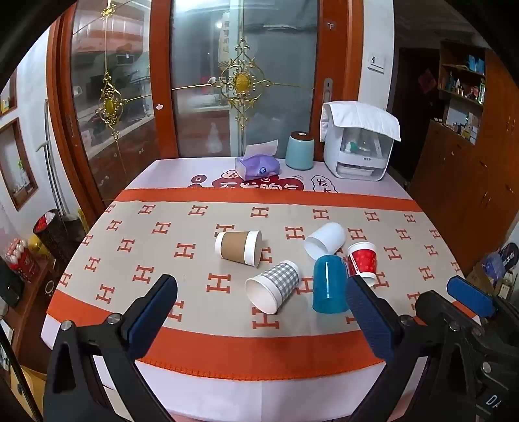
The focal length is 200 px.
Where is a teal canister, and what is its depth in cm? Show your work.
Pixel: (300, 148)
Opposite edges: (286, 150), (313, 151)
Size in pixels = √((313 - 286)² + (151 - 150)²) = 27 px
True size ≈ 10.4 cm
Distance from the camera = focal length · true size / size in pixels = 200 · 10.4 / 27 = 77.0 cm
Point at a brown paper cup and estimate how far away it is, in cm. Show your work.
Pixel: (238, 246)
Opposite edges: (237, 262), (239, 231)
Size in pixels = √((239 - 237)² + (262 - 231)²) = 31 px
True size ≈ 6.0 cm
Distance from the camera = focal length · true size / size in pixels = 200 · 6.0 / 31 = 38.7 cm
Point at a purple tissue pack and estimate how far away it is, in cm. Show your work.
Pixel: (258, 166)
Opposite edges: (235, 170), (279, 163)
Size in pixels = √((279 - 235)² + (170 - 163)²) = 45 px
True size ≈ 15.8 cm
Distance from the camera = focal length · true size / size in pixels = 200 · 15.8 / 45 = 70.2 cm
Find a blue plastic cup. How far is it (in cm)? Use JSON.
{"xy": [330, 274], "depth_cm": 33.4}
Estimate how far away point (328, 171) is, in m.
0.771
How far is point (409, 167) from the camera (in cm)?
206.3
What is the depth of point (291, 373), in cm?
24.4
